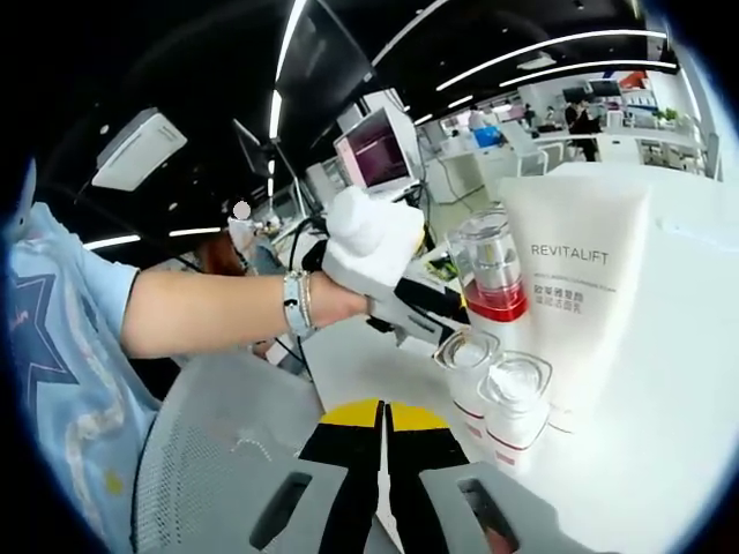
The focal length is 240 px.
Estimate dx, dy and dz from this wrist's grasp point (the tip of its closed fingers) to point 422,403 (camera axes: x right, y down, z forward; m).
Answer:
(0.026, 0.062, 0.101)

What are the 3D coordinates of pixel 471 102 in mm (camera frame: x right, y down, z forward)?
(1672, -3624, 3484)

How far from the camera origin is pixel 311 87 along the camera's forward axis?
0.552m

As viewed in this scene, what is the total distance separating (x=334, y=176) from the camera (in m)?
4.688

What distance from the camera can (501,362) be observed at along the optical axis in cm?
9.5

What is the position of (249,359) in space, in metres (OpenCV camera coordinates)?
(-0.179, 0.093, 0.278)

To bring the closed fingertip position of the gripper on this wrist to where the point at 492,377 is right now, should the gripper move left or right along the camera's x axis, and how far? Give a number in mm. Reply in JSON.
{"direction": "right", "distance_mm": 34}

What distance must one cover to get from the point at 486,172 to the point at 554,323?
3008 millimetres

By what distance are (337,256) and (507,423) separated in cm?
15.5

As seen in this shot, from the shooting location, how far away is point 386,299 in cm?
19.9

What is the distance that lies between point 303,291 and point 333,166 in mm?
5269

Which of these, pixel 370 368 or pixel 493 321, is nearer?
pixel 493 321

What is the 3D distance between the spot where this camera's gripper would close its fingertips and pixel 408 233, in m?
0.108

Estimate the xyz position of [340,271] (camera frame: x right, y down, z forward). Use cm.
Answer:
(-3.5, -1.3, 18.8)

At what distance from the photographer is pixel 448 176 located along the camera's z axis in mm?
3035

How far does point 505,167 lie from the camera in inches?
87.73

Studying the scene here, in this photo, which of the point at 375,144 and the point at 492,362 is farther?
the point at 375,144

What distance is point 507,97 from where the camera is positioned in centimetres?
305.4

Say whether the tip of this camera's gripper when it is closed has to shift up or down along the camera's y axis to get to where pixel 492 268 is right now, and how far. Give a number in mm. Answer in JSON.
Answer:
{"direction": "up", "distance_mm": 66}

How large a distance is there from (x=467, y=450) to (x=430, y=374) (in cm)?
10.3

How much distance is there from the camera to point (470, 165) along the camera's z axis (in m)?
2.922

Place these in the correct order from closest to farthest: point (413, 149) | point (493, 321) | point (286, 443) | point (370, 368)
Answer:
point (493, 321), point (286, 443), point (370, 368), point (413, 149)

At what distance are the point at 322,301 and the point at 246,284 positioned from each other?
0.267ft

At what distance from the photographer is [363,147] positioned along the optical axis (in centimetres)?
69.2

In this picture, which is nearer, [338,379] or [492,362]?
[492,362]

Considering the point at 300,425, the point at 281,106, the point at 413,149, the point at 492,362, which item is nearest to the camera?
the point at 492,362

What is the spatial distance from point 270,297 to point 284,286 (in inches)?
0.67
